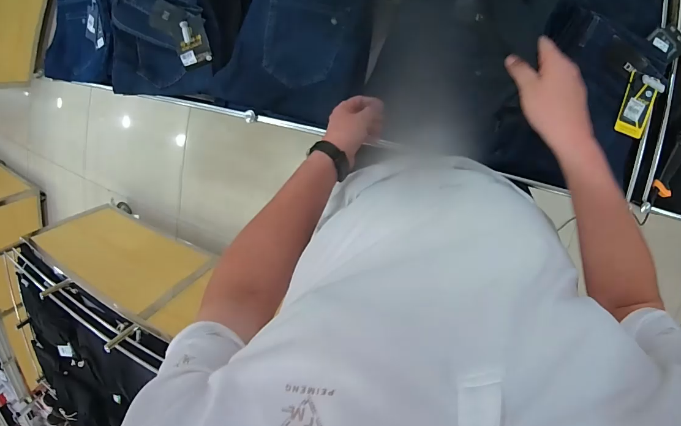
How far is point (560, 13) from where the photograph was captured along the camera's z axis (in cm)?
51.8

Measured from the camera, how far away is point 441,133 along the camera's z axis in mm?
760

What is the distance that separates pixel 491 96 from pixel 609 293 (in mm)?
483

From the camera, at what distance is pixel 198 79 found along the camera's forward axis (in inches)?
28.45

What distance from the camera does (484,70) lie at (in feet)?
2.17

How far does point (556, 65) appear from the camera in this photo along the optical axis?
332 mm

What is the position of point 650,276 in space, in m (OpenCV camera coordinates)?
(0.340, 0.083, 0.314)

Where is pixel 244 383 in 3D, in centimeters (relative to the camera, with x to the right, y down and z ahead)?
(-6.0, 10.0, 20.3)

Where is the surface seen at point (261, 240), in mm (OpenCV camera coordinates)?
(-94, 33, 439)

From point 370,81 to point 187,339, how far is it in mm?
624

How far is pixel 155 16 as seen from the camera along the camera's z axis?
0.64 meters

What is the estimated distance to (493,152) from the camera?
745mm

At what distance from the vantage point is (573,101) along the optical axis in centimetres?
33.0

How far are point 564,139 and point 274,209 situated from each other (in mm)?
345

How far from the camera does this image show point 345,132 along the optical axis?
0.53m
